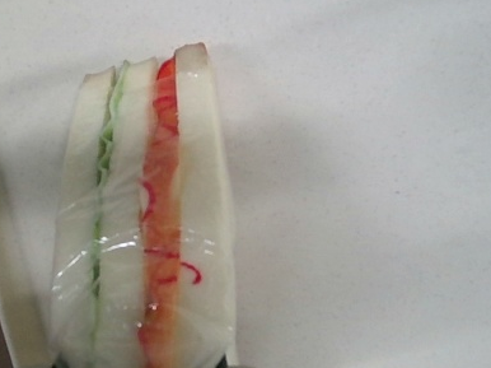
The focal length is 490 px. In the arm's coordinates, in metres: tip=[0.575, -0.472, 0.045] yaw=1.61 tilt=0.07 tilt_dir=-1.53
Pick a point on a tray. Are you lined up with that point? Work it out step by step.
Tray: at (394, 21)
Where the gripper would land: (151, 341)
Error right in the image ≈ 0.086 m
Error up in the image ≈ 0.107 m
Image right, in the arm's axes = (cos(yaw), sin(yaw)) = (cos(1.61), sin(1.61)) = (-0.039, 0.999)
Image up, in the arm's axes = (-sin(yaw), cos(yaw)) = (-0.999, -0.039)
Move = error right × image right + error up × image up = 0.086 × (-0.039, 0.999) + 0.107 × (-0.999, -0.039) = (-0.110, 0.082) m
New position = tip + move = (0.575, -0.472) + (-0.110, 0.082) = (0.465, -0.390) m
Length of the move = √((-0.110)² + 0.082²) = 0.137 m
Lined up (within 0.02 m)? 0.137 ≥ 0.02, so no
